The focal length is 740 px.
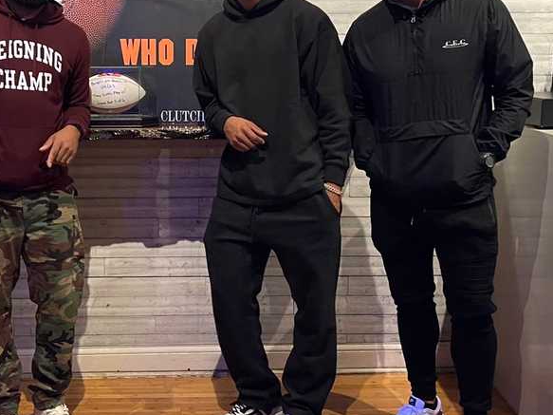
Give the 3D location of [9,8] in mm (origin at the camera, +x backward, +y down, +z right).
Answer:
(-2411, -681, -911)

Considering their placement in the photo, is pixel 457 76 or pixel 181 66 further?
pixel 181 66

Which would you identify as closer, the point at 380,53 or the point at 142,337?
the point at 380,53

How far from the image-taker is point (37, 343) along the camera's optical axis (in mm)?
2654

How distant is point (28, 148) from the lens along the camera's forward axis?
2417 millimetres

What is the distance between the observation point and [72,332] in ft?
8.75

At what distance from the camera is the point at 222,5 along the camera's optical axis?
292 cm

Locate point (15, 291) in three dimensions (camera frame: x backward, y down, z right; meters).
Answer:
(-3.13, 0.37, -1.14)

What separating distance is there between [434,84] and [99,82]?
48.3 inches

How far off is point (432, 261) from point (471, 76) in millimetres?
667

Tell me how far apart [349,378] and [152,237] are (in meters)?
1.06

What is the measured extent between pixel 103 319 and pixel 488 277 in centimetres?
162

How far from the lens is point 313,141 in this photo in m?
2.57

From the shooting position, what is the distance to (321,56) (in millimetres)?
2532

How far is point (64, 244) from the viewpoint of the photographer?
256 cm

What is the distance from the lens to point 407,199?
8.24 feet

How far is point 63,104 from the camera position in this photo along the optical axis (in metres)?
2.57

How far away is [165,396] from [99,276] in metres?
0.58

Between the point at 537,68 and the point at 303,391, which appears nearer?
the point at 303,391

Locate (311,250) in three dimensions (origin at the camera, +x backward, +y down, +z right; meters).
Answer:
(-2.61, 0.15, 0.12)

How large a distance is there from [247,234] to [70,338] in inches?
29.9
